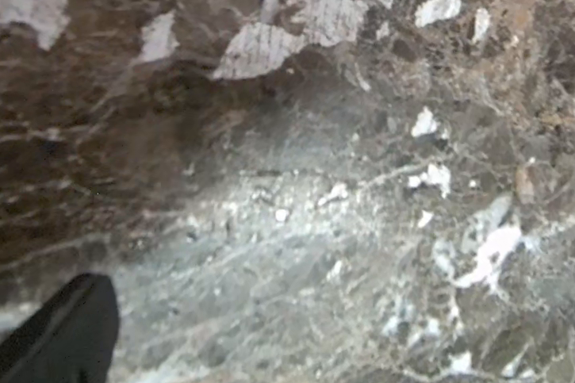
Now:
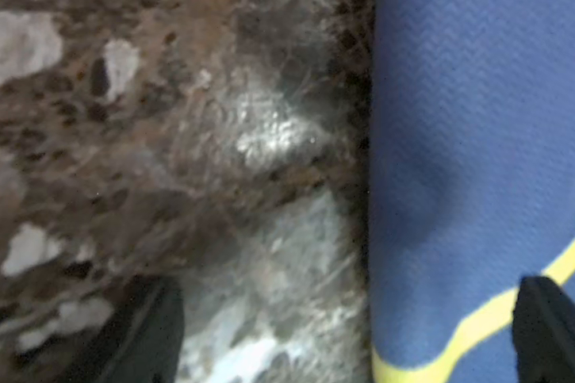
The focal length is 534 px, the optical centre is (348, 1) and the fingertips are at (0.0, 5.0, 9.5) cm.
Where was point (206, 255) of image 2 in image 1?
[497, 156]
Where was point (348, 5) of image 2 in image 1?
out of view
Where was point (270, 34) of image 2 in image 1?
[548, 21]
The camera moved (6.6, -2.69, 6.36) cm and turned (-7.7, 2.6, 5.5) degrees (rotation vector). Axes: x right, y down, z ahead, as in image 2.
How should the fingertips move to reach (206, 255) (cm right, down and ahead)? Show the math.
In image 1: (497, 156)
Lens distortion: small
Corrected for the turn = (497, 156) rotated by (7.7, -2.6, -5.5) degrees = (478, 66)
Disparity in x = 478 − 206 = 272 px
Pixels from centre = 478 − 348 = 130 px
Depth = (focal length × move right − pixels from centre × move ahead) / disparity = (534 × 6.6 − 130 × 6.36) / 272 = (3524.4 − 826.8) / 272 = 2697.6 / 272 = 9.9 cm
Right of the camera ≈ -2.6 cm
Down from the camera ≈ 4.4 cm
From the fingertips = (right, down, depth) − fingertips = (-2.6, 4.4, 9.9) − (0.0, 5.0, 9.5) = (-2.6, -0.6, 0.4) cm
Would closing now pinch that exact spot? maybe
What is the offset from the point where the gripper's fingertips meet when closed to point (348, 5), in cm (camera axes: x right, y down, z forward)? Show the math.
In image 1: out of view, so can't triangulate
Estimated depth ≈ 10.4 cm
Right of the camera = (x − centre x) × depth / focal length = (348 − 348) × 10.4 / 534 = 0.0 cm
Down from the camera = (y − centre y) × depth / focal length = (5 − 1) × 10.4 / 534 = 0.1 cm
From the fingertips = (right, down, depth) − fingertips = (0.0, 0.1, 10.4) − (0.0, 5.0, 9.5) = (0.0, -4.9, 0.9) cm
Would closing now pinch that exact spot? no
